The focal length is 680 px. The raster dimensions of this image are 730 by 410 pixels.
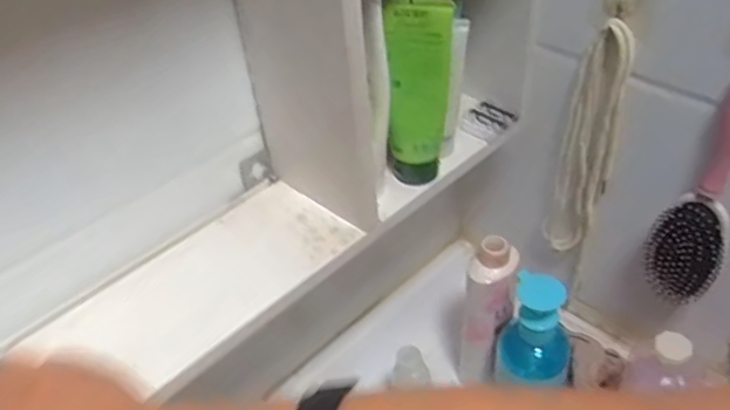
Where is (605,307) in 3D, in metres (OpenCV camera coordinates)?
(0.279, 0.119, 0.765)

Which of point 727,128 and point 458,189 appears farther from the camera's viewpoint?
point 458,189

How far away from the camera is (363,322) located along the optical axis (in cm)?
78.6

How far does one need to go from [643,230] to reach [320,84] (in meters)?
0.39

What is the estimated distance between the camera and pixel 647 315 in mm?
735

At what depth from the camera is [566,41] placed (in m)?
0.61

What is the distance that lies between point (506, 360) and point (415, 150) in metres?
0.25

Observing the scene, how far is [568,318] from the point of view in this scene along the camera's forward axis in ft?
2.60

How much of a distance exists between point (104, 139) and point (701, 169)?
0.54 m

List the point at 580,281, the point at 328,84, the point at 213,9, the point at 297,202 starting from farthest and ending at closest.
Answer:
the point at 580,281 > the point at 297,202 > the point at 213,9 > the point at 328,84

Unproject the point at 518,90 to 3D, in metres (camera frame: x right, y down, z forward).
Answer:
(0.138, -0.102, 0.611)

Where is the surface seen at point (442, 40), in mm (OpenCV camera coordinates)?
(55, -115, 486)

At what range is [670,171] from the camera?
0.61 meters

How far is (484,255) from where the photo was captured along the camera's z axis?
65.8 centimetres

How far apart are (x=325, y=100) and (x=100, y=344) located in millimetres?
236

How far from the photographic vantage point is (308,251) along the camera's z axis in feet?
1.70

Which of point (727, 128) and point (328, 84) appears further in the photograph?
point (727, 128)

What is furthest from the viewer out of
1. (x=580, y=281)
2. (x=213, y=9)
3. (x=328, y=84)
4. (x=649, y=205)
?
(x=580, y=281)

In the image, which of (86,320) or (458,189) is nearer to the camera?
(86,320)

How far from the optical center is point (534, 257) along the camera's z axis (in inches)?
32.18

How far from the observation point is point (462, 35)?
52.3 cm

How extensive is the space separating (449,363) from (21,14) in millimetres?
558

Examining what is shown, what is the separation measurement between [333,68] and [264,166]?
160 mm
